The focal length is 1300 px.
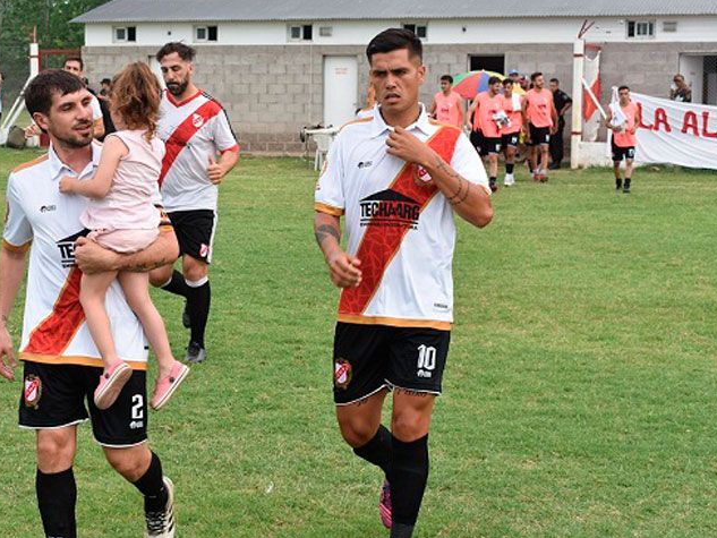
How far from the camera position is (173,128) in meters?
9.24

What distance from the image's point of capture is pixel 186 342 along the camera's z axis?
9.75m

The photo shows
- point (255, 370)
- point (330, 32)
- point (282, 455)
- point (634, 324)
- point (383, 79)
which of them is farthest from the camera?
point (330, 32)

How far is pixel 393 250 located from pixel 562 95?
24492 mm

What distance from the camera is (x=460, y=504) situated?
6130 mm

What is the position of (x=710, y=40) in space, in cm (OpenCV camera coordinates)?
(793, -515, 2928)

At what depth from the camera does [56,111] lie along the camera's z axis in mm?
4885

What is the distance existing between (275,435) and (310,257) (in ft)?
22.7

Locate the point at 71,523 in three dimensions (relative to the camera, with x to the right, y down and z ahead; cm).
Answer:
(-109, 97, 496)

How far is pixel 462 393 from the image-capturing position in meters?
8.20

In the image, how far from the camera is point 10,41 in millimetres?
51045

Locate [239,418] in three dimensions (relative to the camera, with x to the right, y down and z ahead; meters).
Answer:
(-0.69, 0.87, 7.57)

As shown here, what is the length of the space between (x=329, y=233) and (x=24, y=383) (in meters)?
1.36

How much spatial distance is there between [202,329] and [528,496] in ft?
11.8

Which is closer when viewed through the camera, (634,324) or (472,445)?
(472,445)

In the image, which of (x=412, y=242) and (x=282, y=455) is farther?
(x=282, y=455)

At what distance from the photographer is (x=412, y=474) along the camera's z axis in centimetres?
534

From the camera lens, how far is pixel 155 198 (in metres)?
5.35

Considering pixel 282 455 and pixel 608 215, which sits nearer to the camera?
pixel 282 455

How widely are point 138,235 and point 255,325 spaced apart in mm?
5259

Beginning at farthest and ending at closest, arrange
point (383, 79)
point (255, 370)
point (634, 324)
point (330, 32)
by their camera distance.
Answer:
point (330, 32) → point (634, 324) → point (255, 370) → point (383, 79)

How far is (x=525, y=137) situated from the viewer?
2644 cm

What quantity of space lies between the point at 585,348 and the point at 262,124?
81.1 feet
